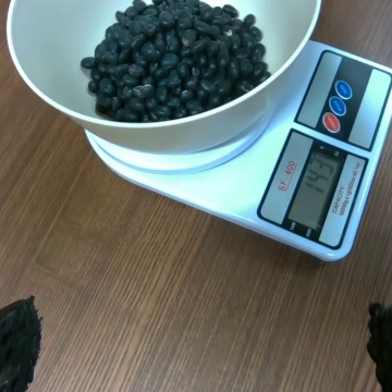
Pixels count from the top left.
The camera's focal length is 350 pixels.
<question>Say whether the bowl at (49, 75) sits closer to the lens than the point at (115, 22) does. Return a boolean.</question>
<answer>true</answer>
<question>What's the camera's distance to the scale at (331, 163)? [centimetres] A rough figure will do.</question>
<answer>23 centimetres</answer>
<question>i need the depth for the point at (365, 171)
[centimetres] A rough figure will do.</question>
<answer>23 centimetres</answer>
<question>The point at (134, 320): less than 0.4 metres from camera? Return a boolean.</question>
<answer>true</answer>
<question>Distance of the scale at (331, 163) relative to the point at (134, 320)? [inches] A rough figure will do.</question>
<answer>7 inches</answer>
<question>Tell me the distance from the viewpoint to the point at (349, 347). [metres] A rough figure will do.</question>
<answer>0.21 metres</answer>
